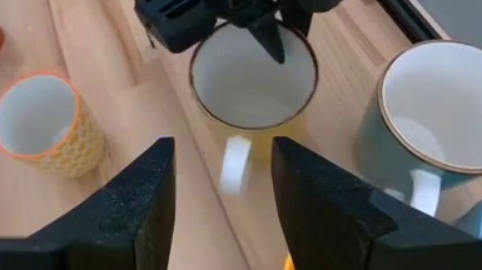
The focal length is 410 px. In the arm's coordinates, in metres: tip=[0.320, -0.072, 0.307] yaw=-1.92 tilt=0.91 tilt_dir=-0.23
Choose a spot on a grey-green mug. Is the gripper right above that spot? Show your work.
Grey-green mug: pixel (443, 123)
Going straight down, the gripper lands at: (252, 269)
Offset right in the image ≈ 0.131 m
Offset up in the image ≈ 0.071 m
Image right, in the arm's axes = (cos(yaw), sin(yaw)) = (cos(-1.92), sin(-1.92)) = (-0.342, -0.940)
Image up, in the arm's axes = (-sin(yaw), cos(yaw)) = (0.940, -0.342)
Move = offset right × image right + offset up × image up = 0.131 × (-0.342, -0.940) + 0.071 × (0.940, -0.342) = (0.022, -0.147) m
New position = tip + move = (0.320, -0.072) + (0.022, -0.147) = (0.342, -0.219) m
Length of the move = √(0.022² + (-0.147)²) = 0.149 m
Lined up (within 0.02 m)? 0.149 ≥ 0.02, so no
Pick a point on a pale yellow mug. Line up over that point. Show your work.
Pale yellow mug: pixel (254, 86)
Going straight down, the gripper lands at: (252, 269)
Offset right in the image ≈ 0.013 m
Offset up in the image ≈ 0.111 m
Image right, in the arm's axes = (cos(yaw), sin(yaw)) = (cos(-1.92), sin(-1.92)) = (-0.342, -0.940)
Image up, in the arm's axes = (-sin(yaw), cos(yaw)) = (0.940, -0.342)
Move = offset right × image right + offset up × image up = 0.013 × (-0.342, -0.940) + 0.111 × (0.940, -0.342) = (0.100, -0.050) m
New position = tip + move = (0.320, -0.072) + (0.100, -0.050) = (0.420, -0.122) m
Length of the move = √(0.100² + (-0.050)²) = 0.112 m
Already lined up (within 0.02 m)? 0.112 ≥ 0.02, so no
